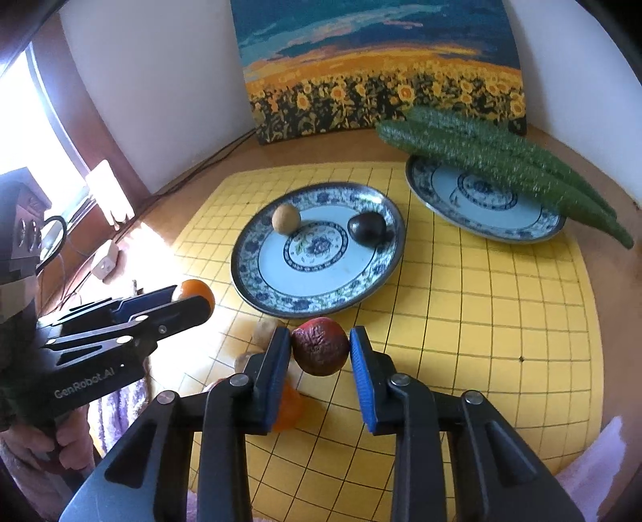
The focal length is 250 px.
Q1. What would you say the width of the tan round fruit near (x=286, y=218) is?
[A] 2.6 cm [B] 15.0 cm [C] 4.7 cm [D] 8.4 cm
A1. [A]

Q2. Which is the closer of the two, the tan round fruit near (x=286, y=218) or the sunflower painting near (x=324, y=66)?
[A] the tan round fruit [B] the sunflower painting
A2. [A]

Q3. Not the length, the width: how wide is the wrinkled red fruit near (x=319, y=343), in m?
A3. 0.027 m

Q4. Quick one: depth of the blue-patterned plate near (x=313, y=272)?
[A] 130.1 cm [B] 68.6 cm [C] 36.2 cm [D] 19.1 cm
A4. [D]

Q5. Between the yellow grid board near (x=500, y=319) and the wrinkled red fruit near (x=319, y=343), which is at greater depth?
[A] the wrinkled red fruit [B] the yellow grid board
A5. [B]

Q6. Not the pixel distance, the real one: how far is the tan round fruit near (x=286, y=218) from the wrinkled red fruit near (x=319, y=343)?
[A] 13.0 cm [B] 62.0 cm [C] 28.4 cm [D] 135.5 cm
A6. [A]

